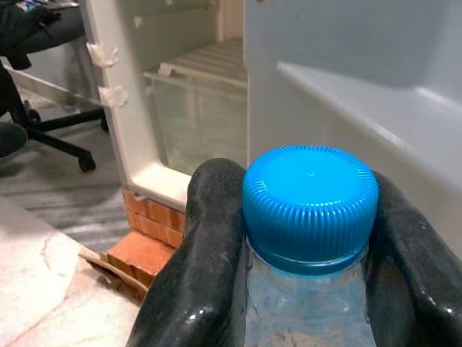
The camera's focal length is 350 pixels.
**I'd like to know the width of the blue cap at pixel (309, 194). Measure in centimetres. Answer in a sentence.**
The blue cap at pixel (309, 194) measures 2.7 cm across.

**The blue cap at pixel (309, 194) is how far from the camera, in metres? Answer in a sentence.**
Measured from the camera, the blue cap at pixel (309, 194) is 0.069 m away.

